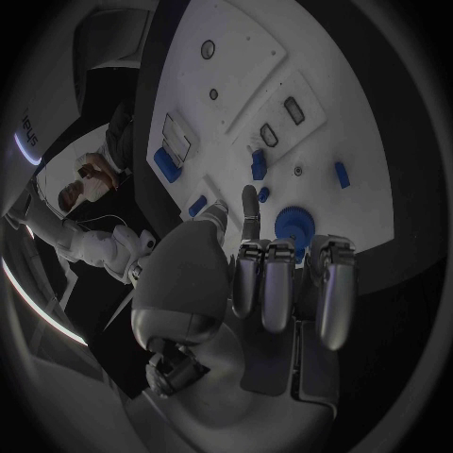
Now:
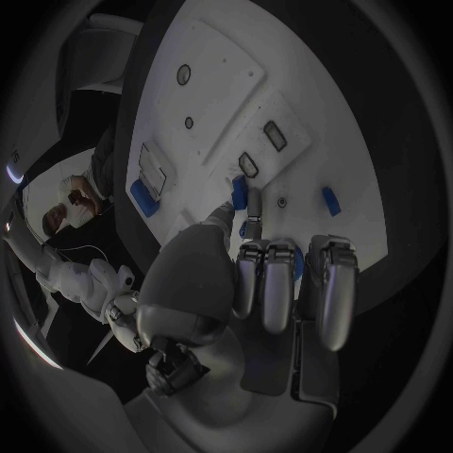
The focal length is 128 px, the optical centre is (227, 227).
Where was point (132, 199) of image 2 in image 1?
[154, 167]
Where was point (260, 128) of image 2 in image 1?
[281, 103]
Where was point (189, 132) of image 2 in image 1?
[213, 103]
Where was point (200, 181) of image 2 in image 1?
[223, 148]
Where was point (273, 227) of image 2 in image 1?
[289, 194]
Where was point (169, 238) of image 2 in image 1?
[190, 202]
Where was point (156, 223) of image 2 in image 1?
[177, 188]
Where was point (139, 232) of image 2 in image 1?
[159, 199]
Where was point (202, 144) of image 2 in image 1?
[226, 114]
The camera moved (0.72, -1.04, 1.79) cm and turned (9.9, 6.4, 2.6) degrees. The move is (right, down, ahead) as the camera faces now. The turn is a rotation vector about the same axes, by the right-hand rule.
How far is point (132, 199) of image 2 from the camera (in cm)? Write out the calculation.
In image 1: (154, 167)
Lens distortion: too large to triangulate
Estimated depth ≈ 27.0 cm
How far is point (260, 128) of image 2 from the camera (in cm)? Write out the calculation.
In image 1: (281, 103)
Lens distortion: too large to triangulate
Estimated depth ≈ 10.6 cm
